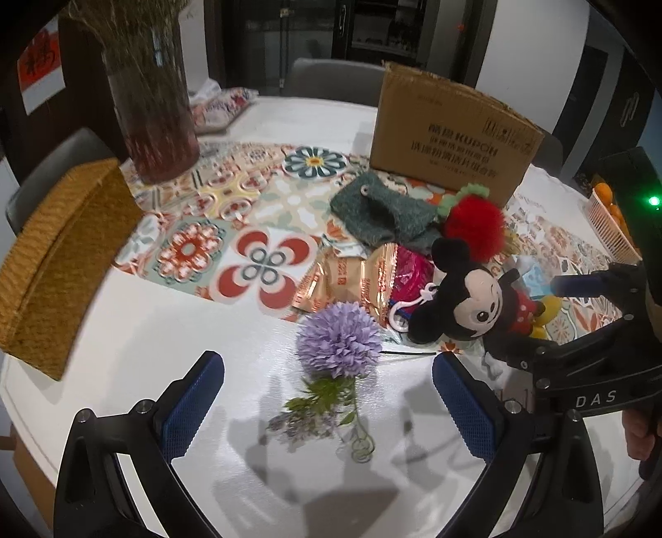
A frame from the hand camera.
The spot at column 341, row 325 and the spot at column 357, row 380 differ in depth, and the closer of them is the spot at column 341, row 325.
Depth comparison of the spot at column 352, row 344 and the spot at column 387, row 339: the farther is the spot at column 387, row 339.
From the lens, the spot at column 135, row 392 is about 0.161 metres away.
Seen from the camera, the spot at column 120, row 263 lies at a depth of 0.232 metres.
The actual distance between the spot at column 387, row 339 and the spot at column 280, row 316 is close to 0.094 metres.
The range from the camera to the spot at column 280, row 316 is 0.215 metres.
